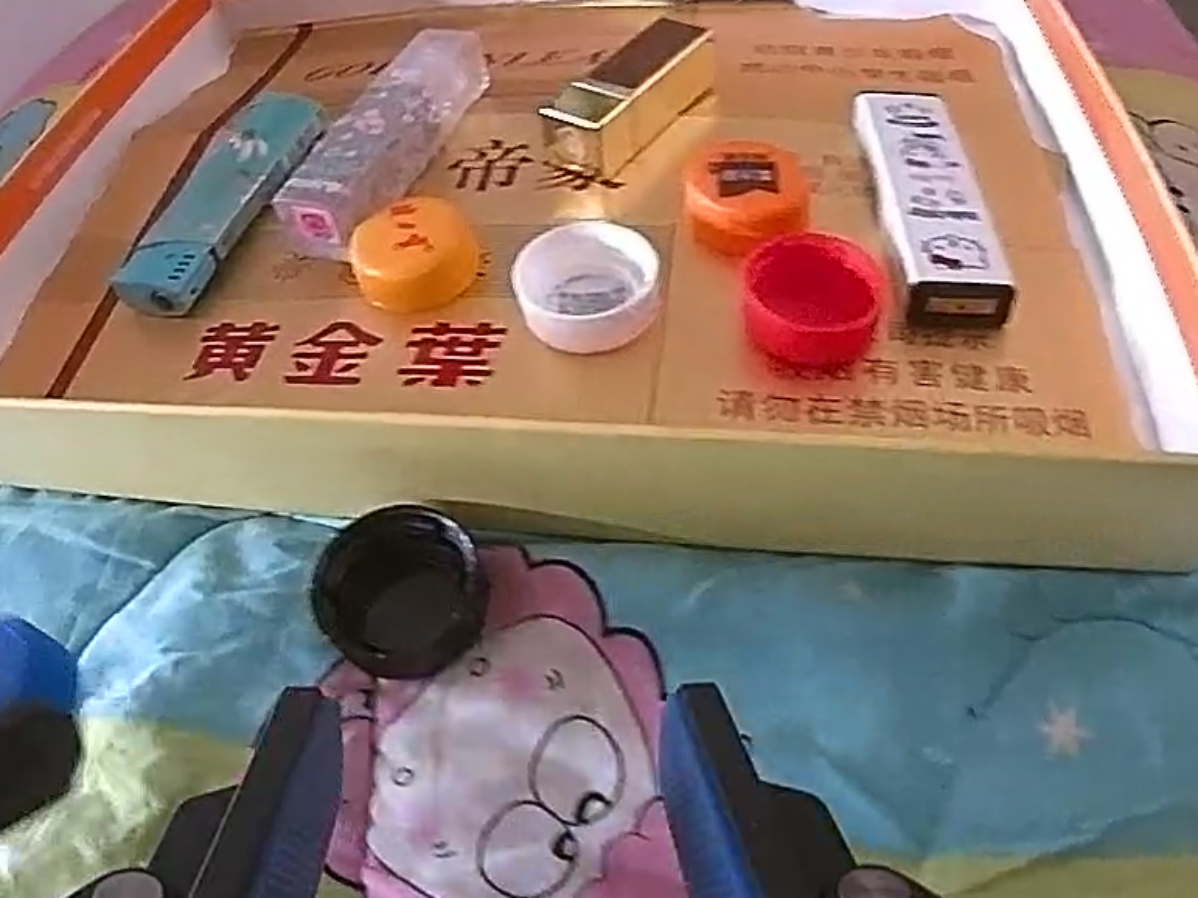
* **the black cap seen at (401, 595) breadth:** 3 centimetres
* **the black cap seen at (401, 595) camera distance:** 16 centimetres
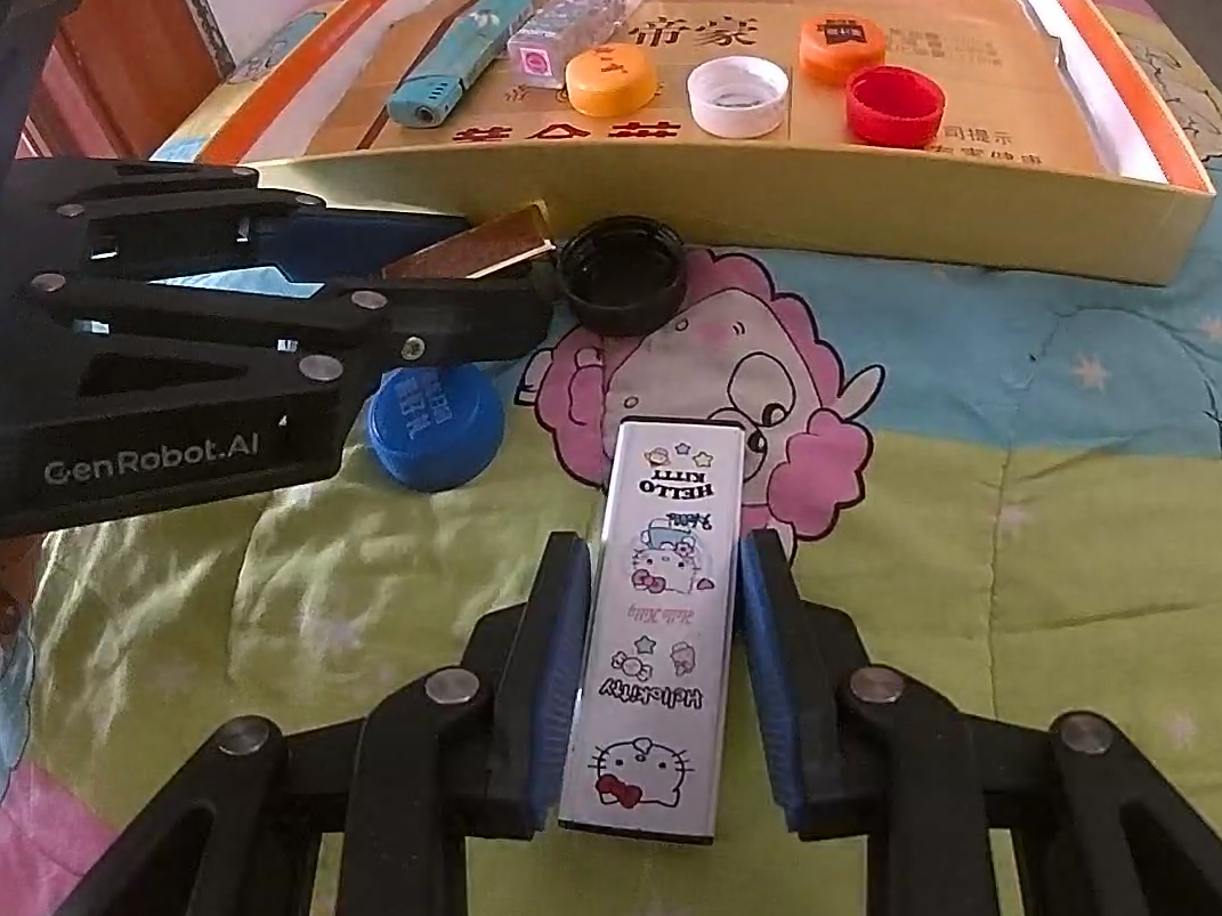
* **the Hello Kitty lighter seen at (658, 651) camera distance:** 11 centimetres
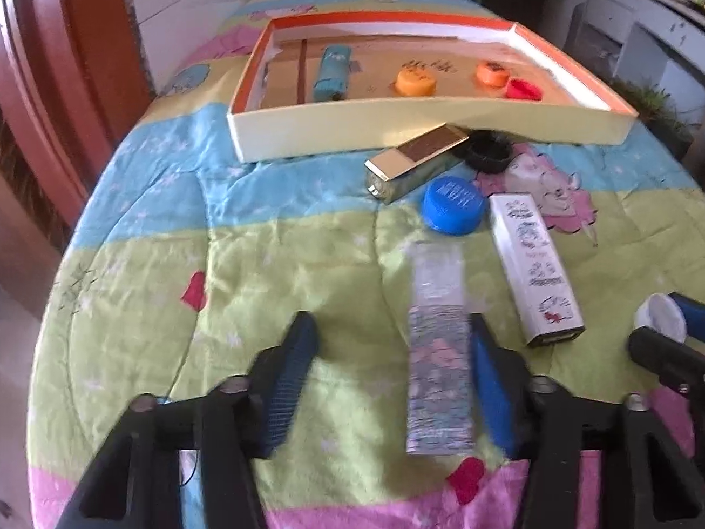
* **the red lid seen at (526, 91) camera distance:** 24 centimetres
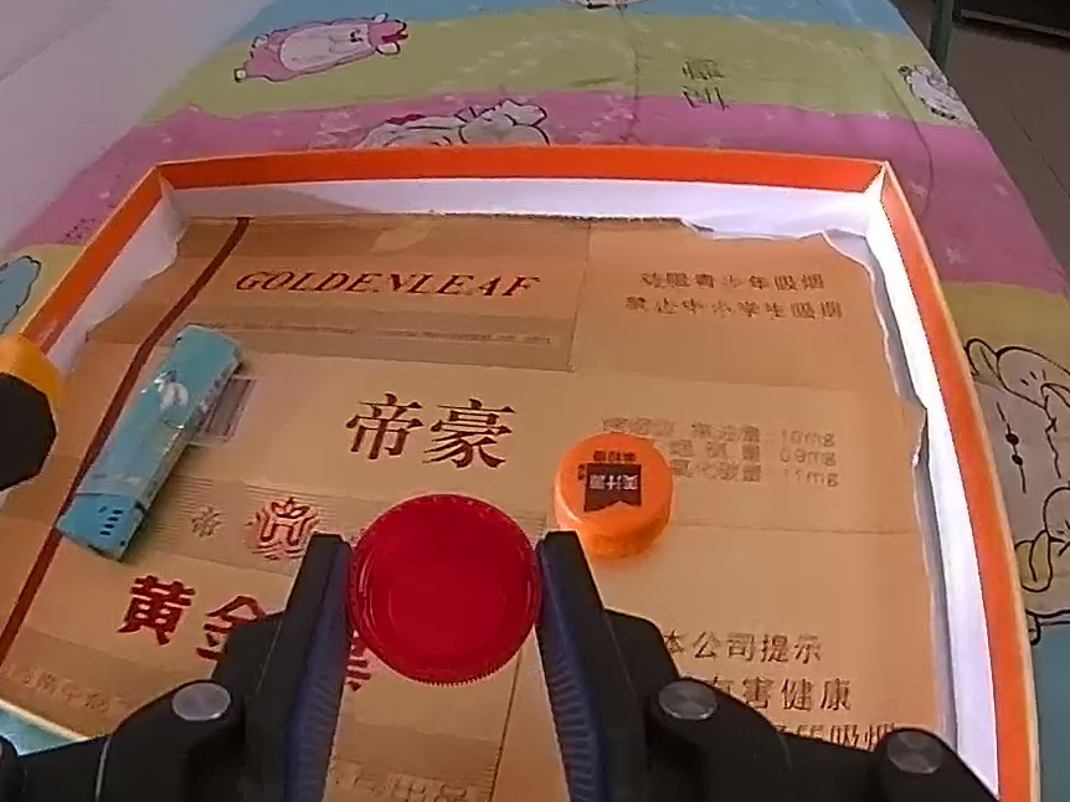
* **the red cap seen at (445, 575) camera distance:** 11 centimetres
